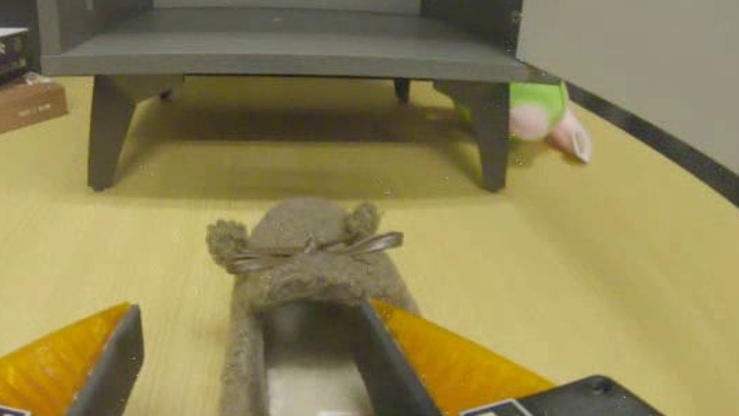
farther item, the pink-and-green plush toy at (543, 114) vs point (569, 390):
the pink-and-green plush toy at (543, 114)
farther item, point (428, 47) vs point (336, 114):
point (336, 114)
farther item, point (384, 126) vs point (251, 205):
point (384, 126)
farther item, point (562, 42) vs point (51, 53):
point (562, 42)
